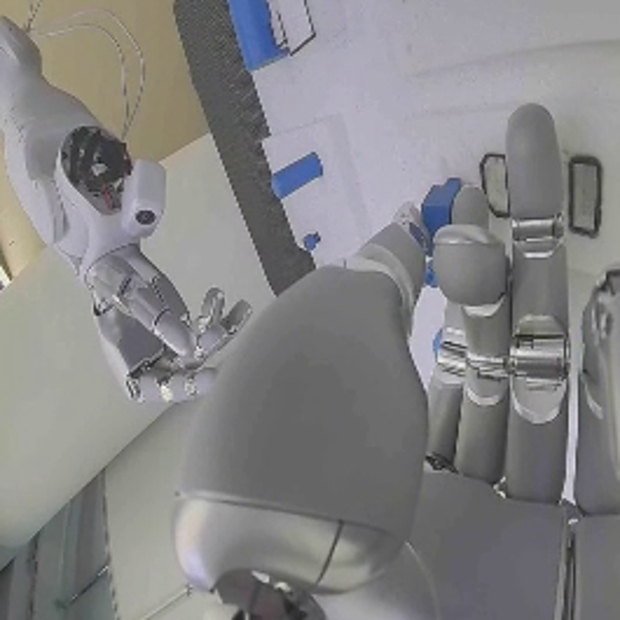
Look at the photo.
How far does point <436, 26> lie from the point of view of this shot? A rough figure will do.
93 millimeters
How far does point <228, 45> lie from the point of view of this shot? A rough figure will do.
326 millimeters
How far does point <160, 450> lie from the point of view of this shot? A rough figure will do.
1579 millimeters
